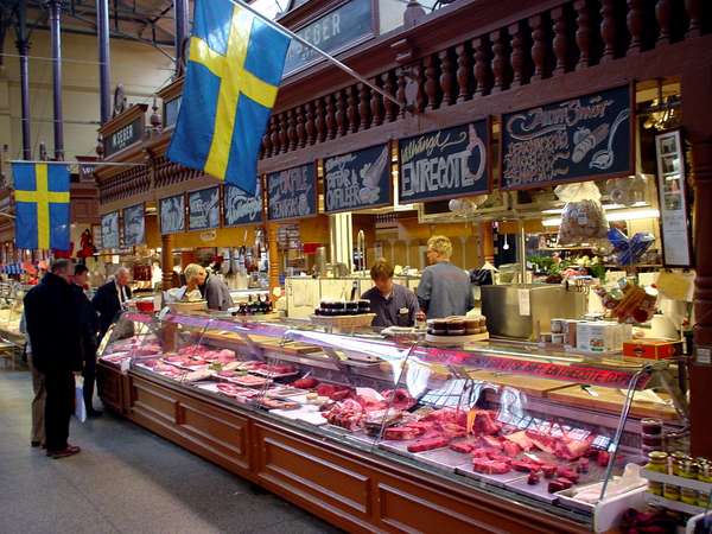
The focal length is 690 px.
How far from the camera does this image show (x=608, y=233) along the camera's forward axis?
5.18m

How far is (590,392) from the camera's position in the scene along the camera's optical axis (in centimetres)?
374

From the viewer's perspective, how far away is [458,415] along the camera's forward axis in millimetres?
4297

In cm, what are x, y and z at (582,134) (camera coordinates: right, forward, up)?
(126, 387, 74)

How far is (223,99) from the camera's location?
5207mm

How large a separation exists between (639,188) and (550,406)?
7.25ft

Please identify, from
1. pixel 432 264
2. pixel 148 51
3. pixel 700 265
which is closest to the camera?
pixel 700 265

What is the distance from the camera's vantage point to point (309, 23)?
21.3 feet

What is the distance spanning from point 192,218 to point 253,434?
438cm

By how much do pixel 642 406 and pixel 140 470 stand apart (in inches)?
172

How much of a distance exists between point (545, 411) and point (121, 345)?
6.35 metres

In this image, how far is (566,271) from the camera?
7625 mm

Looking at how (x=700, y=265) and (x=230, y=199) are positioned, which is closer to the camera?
(x=700, y=265)

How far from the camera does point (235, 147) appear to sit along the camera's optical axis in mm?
5262

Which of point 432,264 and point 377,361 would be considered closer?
point 377,361

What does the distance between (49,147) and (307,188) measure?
23513 mm

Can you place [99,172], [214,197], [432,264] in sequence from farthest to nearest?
[99,172]
[214,197]
[432,264]

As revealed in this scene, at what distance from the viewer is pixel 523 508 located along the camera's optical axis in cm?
313

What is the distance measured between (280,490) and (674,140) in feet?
11.1

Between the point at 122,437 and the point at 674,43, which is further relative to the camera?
the point at 122,437

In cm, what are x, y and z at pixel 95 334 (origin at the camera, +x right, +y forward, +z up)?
(-334, 890, -86)

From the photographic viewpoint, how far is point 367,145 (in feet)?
18.8

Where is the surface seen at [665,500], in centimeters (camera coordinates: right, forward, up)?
(122, 273, -92)
